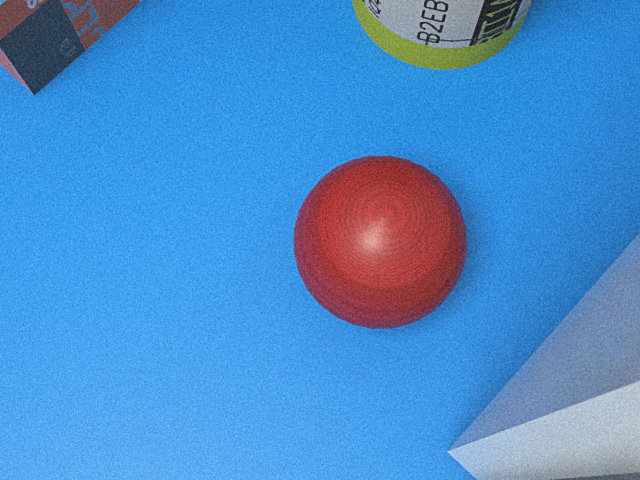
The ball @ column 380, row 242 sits 22.3 centimeters from the camera.
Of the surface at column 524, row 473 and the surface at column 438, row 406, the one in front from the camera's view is the surface at column 524, row 473.
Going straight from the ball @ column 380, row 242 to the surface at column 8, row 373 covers 12.6 centimeters.
